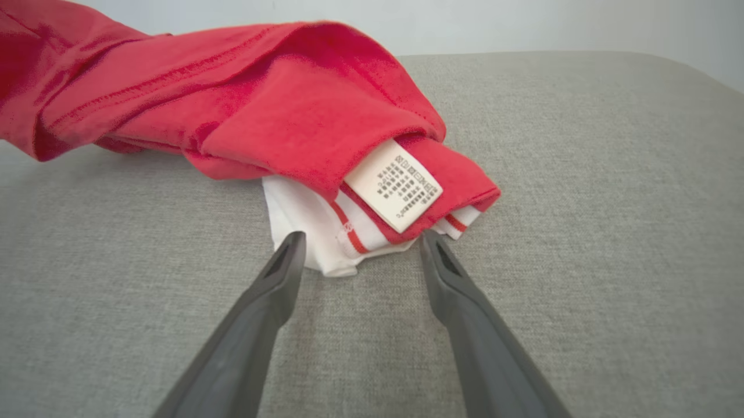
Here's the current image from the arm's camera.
Need depth of the white label at (393, 186) from the camera. A rough figure will do. Answer in a sentence.

Measured from the camera, the white label at (393, 186) is 110 millimetres away.

Please work out how wide the white label at (393, 186) is. A rough figure will do. Answer in a sentence.

The width of the white label at (393, 186) is 30 millimetres.

